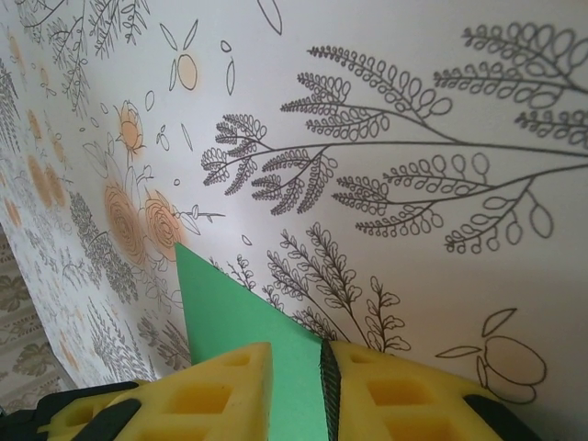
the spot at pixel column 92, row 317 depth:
28.7 cm
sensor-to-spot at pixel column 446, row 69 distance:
5.3 cm
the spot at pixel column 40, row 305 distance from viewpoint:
51.0 cm
